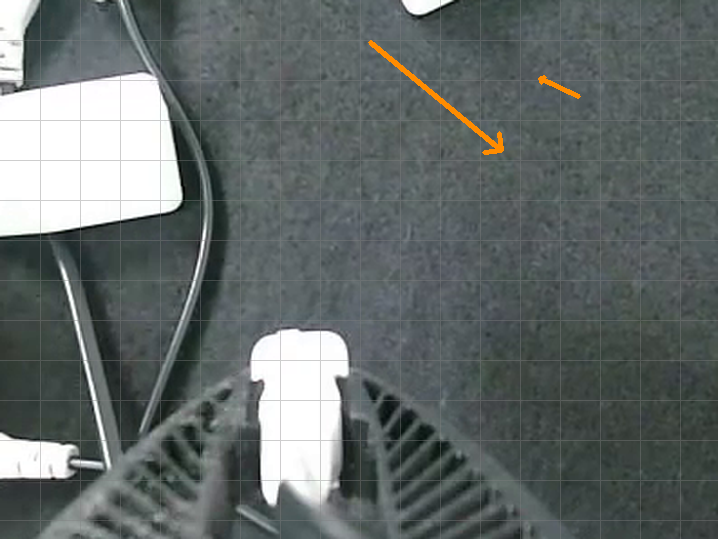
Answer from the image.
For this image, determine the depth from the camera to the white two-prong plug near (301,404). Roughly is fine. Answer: about 12 cm
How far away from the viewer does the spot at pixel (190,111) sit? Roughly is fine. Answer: about 21 cm
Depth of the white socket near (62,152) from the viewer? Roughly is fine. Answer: about 19 cm
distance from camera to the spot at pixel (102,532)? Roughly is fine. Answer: about 9 cm
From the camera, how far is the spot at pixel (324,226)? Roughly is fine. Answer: about 20 cm
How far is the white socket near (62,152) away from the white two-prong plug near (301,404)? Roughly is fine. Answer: about 10 cm
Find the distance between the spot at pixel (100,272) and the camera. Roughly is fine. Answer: about 20 cm
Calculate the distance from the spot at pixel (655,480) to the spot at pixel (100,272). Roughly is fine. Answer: about 14 cm
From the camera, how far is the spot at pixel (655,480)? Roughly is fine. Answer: about 17 cm
